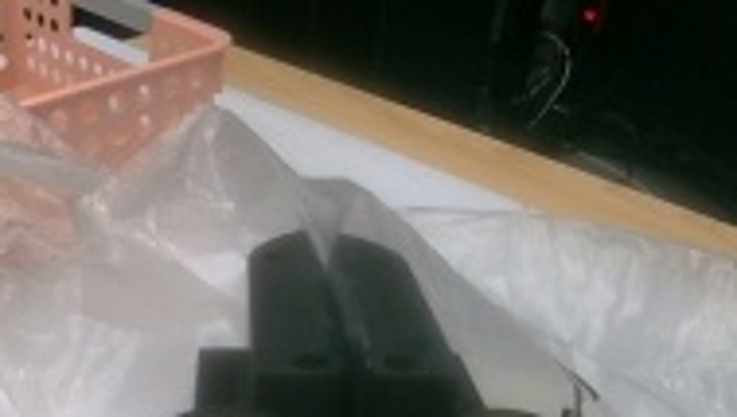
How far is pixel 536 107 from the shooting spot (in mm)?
1976

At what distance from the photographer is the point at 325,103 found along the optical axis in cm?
59.7

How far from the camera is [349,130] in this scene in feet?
1.822

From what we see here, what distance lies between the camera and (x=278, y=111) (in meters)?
0.548

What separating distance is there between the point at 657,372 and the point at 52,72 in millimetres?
382

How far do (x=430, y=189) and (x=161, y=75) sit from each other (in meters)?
0.160

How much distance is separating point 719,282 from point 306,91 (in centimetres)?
34.8

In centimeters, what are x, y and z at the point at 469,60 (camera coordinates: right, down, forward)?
(19.9, -30.0, 181.2)

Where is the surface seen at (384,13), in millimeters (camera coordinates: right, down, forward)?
(22, -369, 1673)

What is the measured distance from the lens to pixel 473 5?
68.97 inches

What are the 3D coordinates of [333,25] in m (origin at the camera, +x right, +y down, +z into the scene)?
(-0.072, -0.339, 1.620)

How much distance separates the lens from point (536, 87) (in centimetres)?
197.5

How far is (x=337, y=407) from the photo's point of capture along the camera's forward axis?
79mm

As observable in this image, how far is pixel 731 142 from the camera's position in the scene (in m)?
1.805

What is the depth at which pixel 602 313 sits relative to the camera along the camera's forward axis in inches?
13.20

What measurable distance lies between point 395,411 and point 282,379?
11 millimetres
